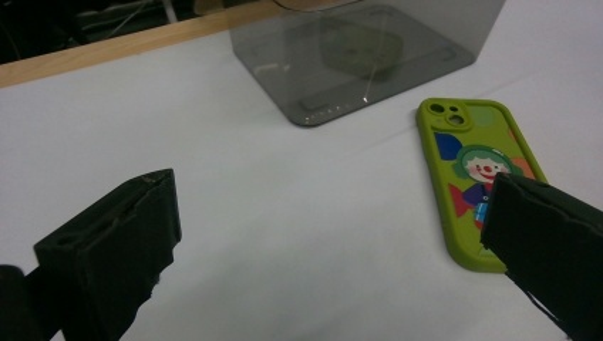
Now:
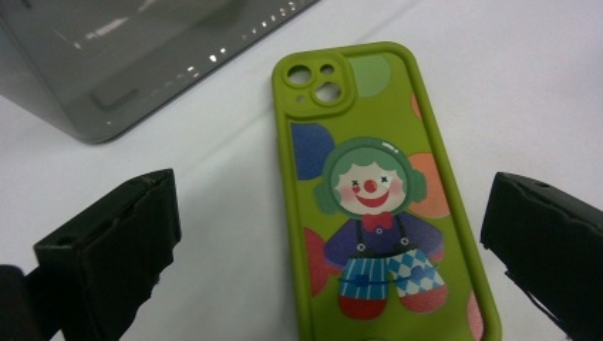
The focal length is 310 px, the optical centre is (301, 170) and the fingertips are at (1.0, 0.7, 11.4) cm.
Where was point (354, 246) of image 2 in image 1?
[481, 197]
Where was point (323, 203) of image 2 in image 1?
[459, 173]
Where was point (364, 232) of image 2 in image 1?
[486, 190]
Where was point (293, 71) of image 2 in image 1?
[432, 107]
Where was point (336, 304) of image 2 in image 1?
[473, 223]
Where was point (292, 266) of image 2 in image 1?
[440, 201]
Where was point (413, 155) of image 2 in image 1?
[513, 158]
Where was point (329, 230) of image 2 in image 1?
[464, 187]
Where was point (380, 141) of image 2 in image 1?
[491, 148]
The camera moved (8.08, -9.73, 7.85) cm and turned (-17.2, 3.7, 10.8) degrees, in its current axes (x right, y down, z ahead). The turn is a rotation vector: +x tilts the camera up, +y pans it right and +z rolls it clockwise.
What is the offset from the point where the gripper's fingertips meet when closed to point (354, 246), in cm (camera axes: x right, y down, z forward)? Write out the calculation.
Match in image 1: (481, 197)
Lens distortion: small
Without the rotation = (481, 197) rotated by (17.2, -3.7, -10.8) degrees = (454, 71)
Shift in y = 71 - 246 = -175 px
Pixels from centre = 71 - 170 = -99 px
Depth = (focal length · move down - pixels from centre · move ahead) / shift = (310 · (-9.73) - (-99) · 7.85) / (-175) = (-3016.3 - (-777.15)) / (-175) = -2239.15 / (-175) = 12.8 cm
Right of the camera = (x - centre x) · depth / focal length = (354 - 301) · 12.8 / 310 = 2.2 cm
Down from the camera = (y - centre y) · depth / focal length = (246 - 170) · 12.8 / 310 = 3.1 cm
Offset = (right, down, depth) - fingertips = (2.2, 3.1, 12.8) - (1.0, 0.7, 11.4) = (1.2, 2.4, 1.4) cm
Is that point where the fingertips would close? no
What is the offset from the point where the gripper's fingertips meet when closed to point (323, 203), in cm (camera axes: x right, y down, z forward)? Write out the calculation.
Match in image 1: (459, 173)
Lens distortion: small
Without the rotation = (459, 173) rotated by (17.2, -3.7, -10.8) degrees = (432, 50)
Shift in y = 50 - 203 = -153 px
Pixels from centre = 50 - 170 = -120 px
Depth = (focal length · move down - pixels from centre · move ahead) / shift = (310 · (-9.73) - (-120) · 7.85) / (-153) = (-3016.3 - (-942)) / (-153) = -2074.3 / (-153) = 13.6 cm
Right of the camera = (x - centre x) · depth / focal length = (323 - 301) · 13.6 / 310 = 1.0 cm
Down from the camera = (y - centre y) · depth / focal length = (203 - 170) · 13.6 / 310 = 1.4 cm
Offset = (right, down, depth) - fingertips = (1.0, 1.4, 13.6) - (1.0, 0.7, 11.4) = (0.0, 0.7, 2.2) cm
Is that point where the fingertips would close? no
